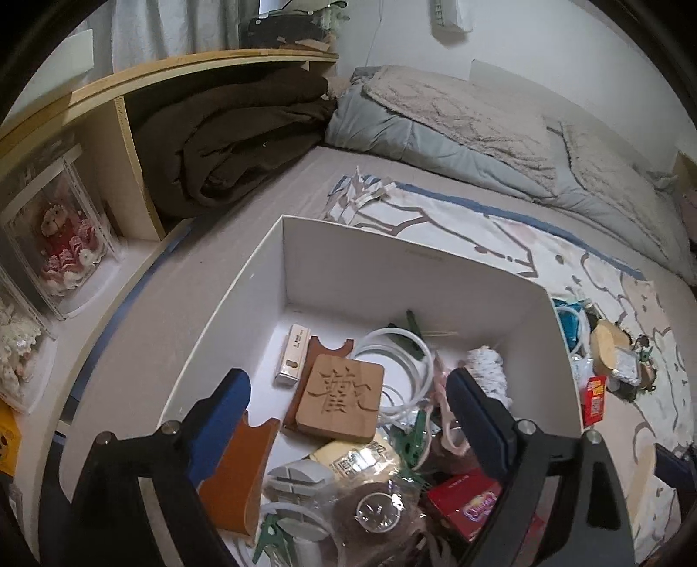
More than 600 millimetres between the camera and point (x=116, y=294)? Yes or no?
No.
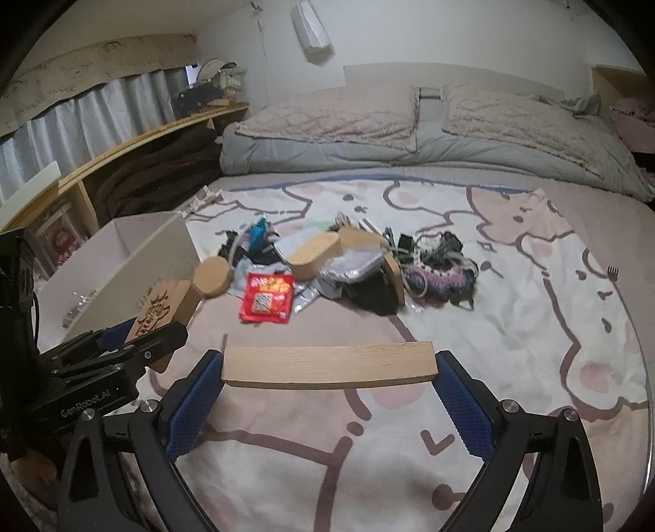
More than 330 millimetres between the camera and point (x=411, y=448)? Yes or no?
No.
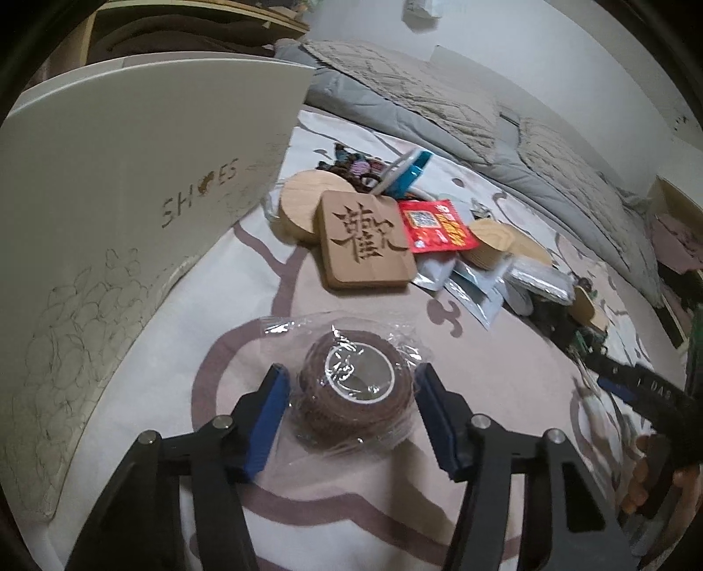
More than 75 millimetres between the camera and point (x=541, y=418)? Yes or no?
Yes.
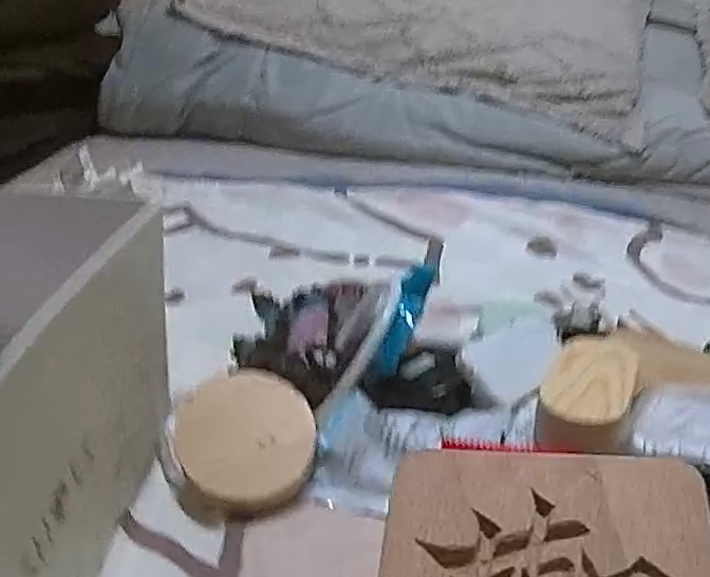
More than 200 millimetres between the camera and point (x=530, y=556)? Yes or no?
No.
